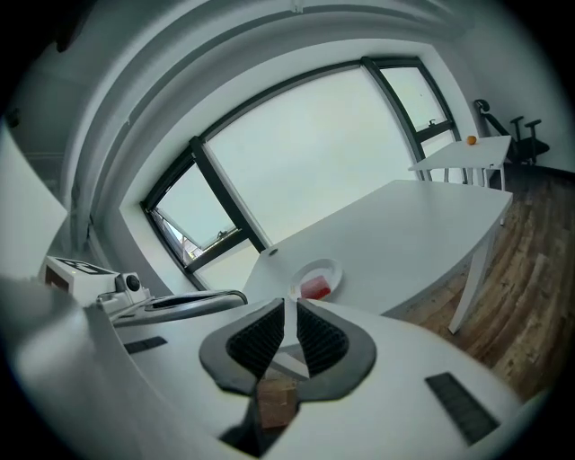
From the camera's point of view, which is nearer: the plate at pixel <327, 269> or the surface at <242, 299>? the surface at <242, 299>
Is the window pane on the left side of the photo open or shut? The left window pane is tilted open.
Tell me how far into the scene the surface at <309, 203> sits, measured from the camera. 41.9 inches
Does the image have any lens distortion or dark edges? Yes, fisheye curving and dark corners.
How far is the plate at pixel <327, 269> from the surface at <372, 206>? 14.5 inches
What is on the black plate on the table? The plate is white, and a red item is on it.
